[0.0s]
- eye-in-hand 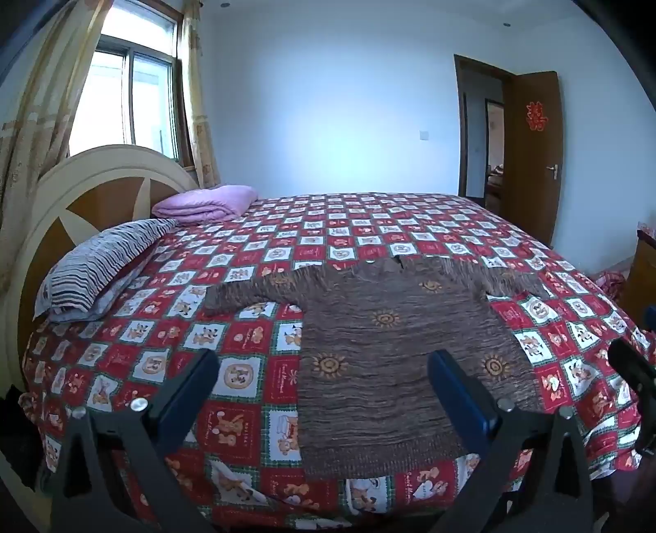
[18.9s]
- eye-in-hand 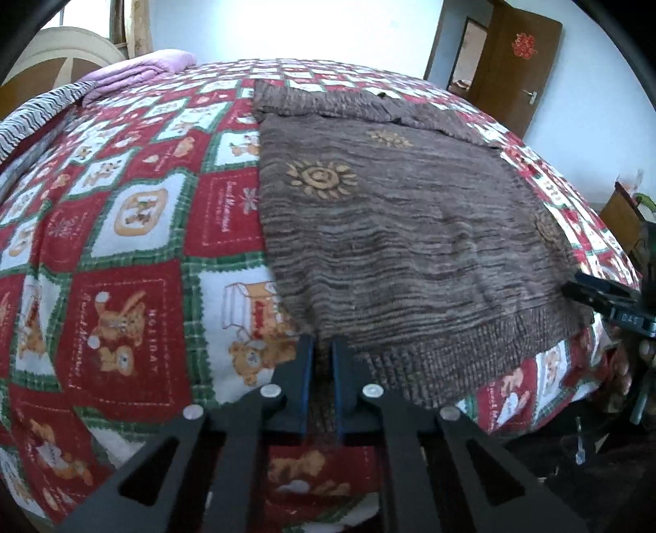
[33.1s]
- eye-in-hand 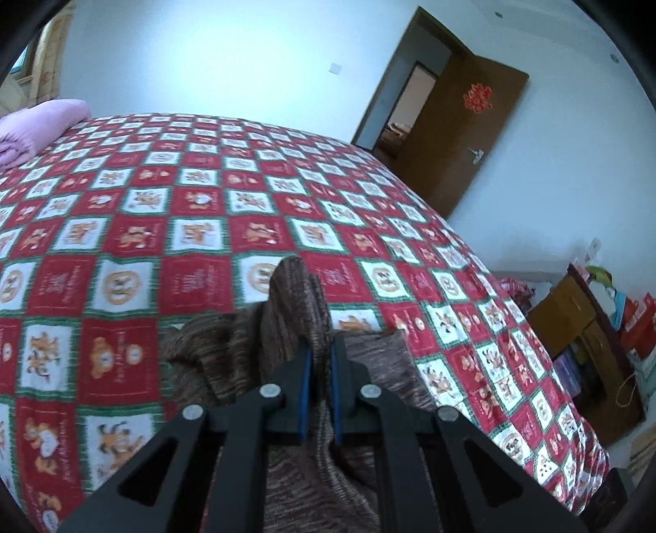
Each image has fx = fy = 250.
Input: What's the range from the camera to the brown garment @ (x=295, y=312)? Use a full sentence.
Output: Along the camera's viewing axis, the brown garment @ (x=295, y=312) is 11.2 cm out.
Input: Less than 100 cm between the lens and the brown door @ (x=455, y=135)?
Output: No.
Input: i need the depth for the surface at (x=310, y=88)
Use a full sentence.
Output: The camera's distance to the surface at (x=310, y=88) comes out to 154.2 cm.
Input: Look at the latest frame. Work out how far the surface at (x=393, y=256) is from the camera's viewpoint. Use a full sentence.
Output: The surface at (x=393, y=256) lies at roughly 46.5 cm from the camera.
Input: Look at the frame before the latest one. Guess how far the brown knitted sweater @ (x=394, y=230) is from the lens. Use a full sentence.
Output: The brown knitted sweater @ (x=394, y=230) lies at roughly 16.7 cm from the camera.
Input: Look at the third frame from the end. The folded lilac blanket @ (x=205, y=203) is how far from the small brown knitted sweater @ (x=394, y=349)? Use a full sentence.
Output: The distance of the small brown knitted sweater @ (x=394, y=349) from the folded lilac blanket @ (x=205, y=203) is about 113.1 cm.
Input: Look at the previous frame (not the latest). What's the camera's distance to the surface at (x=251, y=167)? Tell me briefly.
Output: The depth of the surface at (x=251, y=167) is 19.4 cm.
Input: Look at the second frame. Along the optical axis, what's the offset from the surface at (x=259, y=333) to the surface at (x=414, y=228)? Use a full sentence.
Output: The depth gap between the surface at (x=259, y=333) and the farther surface at (x=414, y=228) is 4.8 cm.
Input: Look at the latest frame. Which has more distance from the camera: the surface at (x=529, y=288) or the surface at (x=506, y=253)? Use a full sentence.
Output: Between the surface at (x=506, y=253) and the surface at (x=529, y=288), the more distant from the lens is the surface at (x=506, y=253).
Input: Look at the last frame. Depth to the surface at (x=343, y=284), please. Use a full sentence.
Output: The surface at (x=343, y=284) appears at a camera distance of 35.3 cm.
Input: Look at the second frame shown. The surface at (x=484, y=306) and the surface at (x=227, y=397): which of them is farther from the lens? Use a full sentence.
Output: Of the pair the surface at (x=484, y=306) and the surface at (x=227, y=397), the one farther out is the surface at (x=484, y=306).
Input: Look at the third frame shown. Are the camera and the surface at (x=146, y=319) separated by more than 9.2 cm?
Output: Yes.
